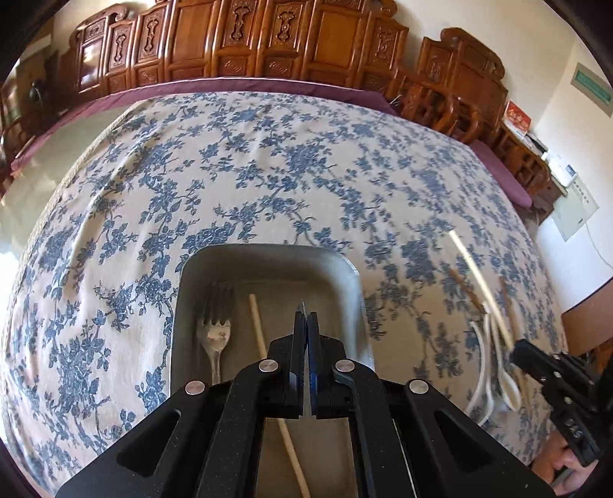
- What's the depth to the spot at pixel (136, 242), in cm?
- approximately 20.2 cm
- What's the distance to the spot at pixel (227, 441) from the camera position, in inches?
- approximately 1.8 in
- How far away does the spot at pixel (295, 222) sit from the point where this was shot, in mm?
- approximately 252 mm
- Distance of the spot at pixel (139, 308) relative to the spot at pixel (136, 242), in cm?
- approximately 7.6 cm
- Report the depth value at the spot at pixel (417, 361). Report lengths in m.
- approximately 0.192 m
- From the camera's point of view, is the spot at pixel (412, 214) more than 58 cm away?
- no
